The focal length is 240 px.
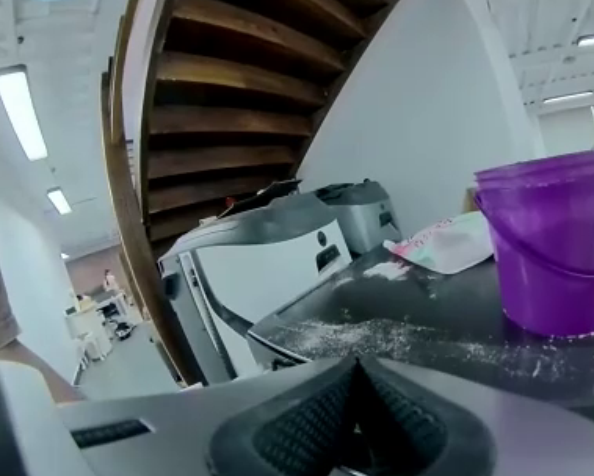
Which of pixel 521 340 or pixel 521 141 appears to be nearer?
pixel 521 340

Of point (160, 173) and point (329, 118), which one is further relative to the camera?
point (329, 118)

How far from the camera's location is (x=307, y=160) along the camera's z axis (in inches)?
74.94

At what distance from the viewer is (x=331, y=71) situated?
1427mm

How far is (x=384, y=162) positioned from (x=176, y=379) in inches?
95.70

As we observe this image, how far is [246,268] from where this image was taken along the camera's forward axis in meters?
0.660

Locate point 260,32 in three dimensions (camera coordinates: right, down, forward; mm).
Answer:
(-237, -1009, 997)

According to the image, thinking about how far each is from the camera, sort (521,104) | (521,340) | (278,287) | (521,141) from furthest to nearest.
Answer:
(521,104)
(521,141)
(278,287)
(521,340)

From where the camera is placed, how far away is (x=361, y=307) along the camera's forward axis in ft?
1.161

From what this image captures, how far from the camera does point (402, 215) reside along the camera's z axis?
1.455 m

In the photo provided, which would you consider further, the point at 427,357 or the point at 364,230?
the point at 364,230

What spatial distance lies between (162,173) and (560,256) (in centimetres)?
163.7

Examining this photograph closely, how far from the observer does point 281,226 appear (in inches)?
27.19

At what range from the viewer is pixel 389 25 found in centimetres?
114.9

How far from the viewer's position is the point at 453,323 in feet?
0.727

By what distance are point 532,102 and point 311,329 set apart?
4.768m

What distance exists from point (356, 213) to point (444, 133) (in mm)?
731

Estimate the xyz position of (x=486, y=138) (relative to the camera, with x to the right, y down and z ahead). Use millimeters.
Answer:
(1022, -584, 987)

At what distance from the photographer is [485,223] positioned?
1.084ft

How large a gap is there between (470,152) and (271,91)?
1224mm

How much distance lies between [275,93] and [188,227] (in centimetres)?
112.4

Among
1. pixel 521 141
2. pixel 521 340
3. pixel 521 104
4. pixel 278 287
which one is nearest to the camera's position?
pixel 521 340

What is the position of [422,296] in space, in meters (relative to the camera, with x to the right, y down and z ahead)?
(0.184, 0.090, 0.312)
